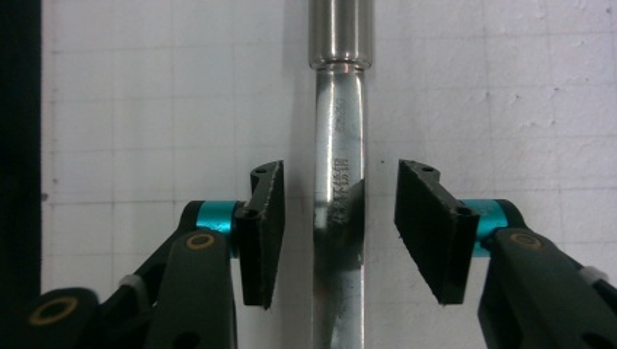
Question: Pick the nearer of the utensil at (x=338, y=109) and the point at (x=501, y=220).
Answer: the point at (x=501, y=220)

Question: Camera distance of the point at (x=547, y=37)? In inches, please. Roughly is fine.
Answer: 5 in

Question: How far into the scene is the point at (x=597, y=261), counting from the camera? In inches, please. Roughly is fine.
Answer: 4 in

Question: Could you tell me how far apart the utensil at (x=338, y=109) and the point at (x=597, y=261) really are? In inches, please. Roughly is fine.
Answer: 4 in

